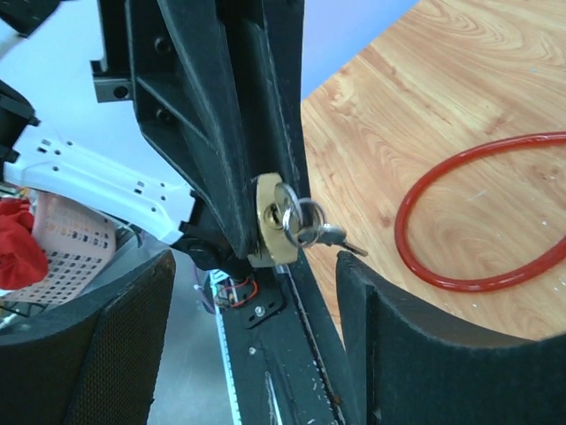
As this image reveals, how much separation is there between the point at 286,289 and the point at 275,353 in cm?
8.3

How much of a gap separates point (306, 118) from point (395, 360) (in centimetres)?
63.8

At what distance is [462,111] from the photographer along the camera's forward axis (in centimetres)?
48.8

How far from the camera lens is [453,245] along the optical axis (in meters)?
0.410

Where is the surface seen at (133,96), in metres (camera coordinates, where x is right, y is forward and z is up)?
(-0.059, 0.148, 0.046)

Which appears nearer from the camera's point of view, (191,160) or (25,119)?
(191,160)

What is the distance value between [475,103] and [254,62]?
1.468 feet

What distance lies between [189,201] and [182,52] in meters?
0.366

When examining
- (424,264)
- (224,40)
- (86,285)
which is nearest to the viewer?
(224,40)

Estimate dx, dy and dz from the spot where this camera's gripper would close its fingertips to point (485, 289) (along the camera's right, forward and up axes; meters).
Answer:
(0.202, 0.214, -0.054)

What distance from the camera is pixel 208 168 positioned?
13.7 centimetres

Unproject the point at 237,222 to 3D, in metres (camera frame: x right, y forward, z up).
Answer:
(-0.014, 0.120, -0.003)

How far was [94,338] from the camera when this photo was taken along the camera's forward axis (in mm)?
79

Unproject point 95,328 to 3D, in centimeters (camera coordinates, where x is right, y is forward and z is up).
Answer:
(-4.0, 8.0, -2.5)

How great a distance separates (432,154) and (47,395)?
0.489m

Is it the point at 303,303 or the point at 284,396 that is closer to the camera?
the point at 284,396

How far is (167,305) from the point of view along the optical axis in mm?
135

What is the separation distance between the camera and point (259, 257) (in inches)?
4.84

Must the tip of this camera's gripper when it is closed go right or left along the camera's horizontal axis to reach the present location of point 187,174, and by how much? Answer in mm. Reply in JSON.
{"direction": "left", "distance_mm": 25}

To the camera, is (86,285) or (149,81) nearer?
(149,81)

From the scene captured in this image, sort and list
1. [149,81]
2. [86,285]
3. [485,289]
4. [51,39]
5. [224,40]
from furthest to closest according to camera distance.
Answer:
[86,285] > [51,39] > [485,289] > [149,81] > [224,40]

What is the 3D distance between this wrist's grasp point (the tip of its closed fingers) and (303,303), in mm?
364

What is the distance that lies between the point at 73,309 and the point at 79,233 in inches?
30.14

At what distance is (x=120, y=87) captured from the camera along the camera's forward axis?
0.152m

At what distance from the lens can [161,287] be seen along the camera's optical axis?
0.126 m

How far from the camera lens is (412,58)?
593mm

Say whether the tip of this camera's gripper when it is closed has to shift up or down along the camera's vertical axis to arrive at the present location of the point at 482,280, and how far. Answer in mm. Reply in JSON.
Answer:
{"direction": "down", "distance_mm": 46}
